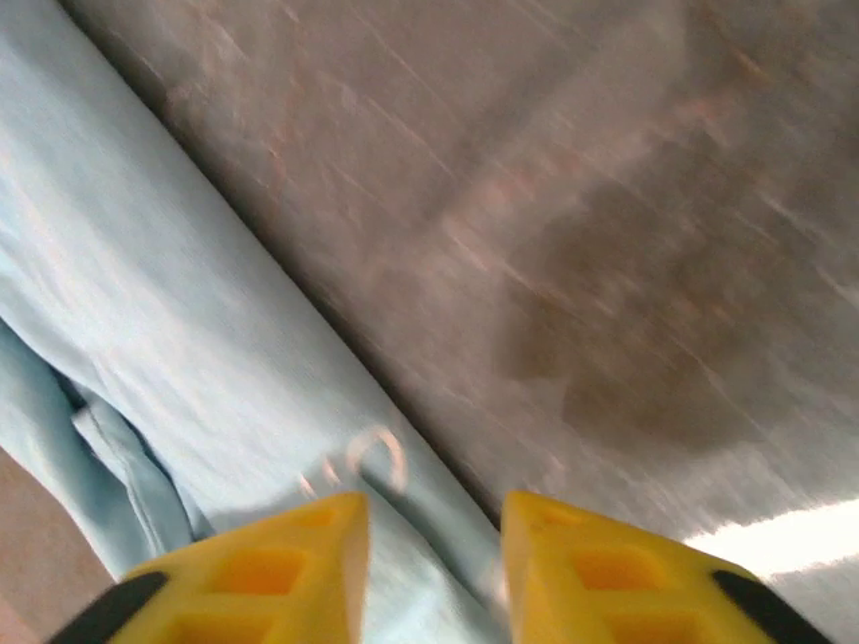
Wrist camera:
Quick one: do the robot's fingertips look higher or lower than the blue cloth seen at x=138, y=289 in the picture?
Lower
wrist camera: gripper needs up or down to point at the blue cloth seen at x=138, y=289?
Up
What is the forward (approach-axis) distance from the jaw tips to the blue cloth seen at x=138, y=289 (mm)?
43 mm
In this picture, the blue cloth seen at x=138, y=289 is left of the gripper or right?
Left
